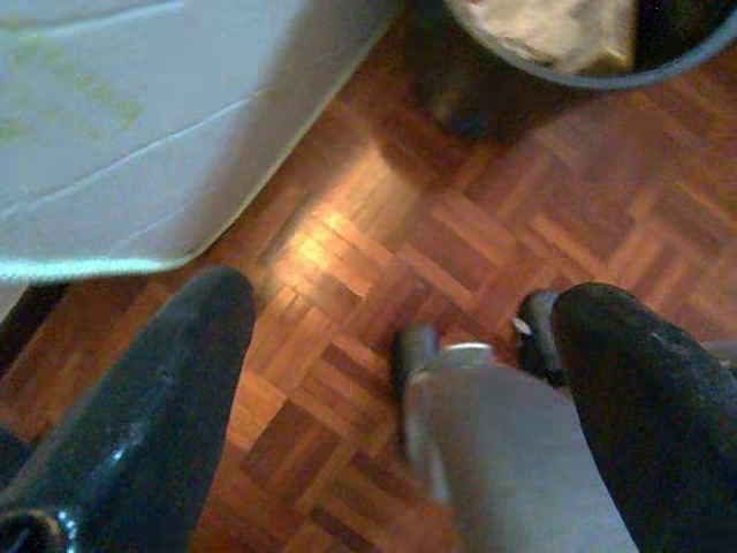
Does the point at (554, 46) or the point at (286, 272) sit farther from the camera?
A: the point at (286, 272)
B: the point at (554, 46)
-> A
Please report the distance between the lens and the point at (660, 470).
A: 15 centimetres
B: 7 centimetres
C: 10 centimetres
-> B
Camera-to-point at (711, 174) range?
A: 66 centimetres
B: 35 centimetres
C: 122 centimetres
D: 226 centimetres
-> A
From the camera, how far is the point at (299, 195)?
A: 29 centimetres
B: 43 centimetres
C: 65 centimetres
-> C
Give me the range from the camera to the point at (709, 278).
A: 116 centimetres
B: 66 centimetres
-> B
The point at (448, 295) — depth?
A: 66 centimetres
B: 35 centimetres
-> A
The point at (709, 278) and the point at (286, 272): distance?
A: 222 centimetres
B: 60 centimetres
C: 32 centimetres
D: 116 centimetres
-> B
